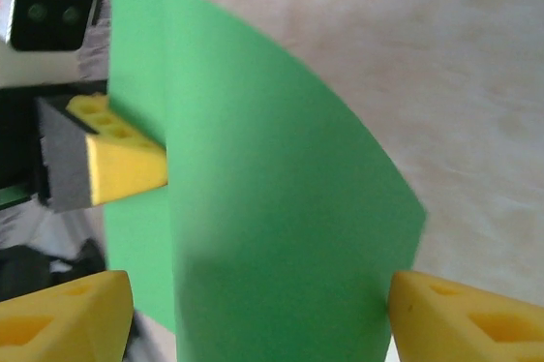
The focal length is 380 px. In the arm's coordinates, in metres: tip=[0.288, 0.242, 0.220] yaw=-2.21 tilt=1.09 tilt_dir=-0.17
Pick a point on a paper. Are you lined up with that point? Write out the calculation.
Paper: at (293, 222)
Spot straight below the gripper: (276, 292)
Gap right in the picture ≈ 0.009 m
Gap up in the picture ≈ 0.017 m
Picture right, in the arm's axes = (cos(yaw), sin(yaw)) = (cos(-2.21), sin(-2.21)) = (-0.597, -0.803)
Picture up, in the arm's axes = (-sin(yaw), cos(yaw)) = (0.803, -0.597)
Move = gap right · picture right + gap up · picture up = 0.009 · (-0.597, -0.803) + 0.017 · (0.803, -0.597) = (0.008, -0.017) m
New position = tip + move = (0.288, 0.242) + (0.008, -0.017) = (0.296, 0.225) m
Length of the move = √(0.008² + (-0.017)²) = 0.019 m
Lined up (within 0.02 m)? 0.019 < 0.02, so yes
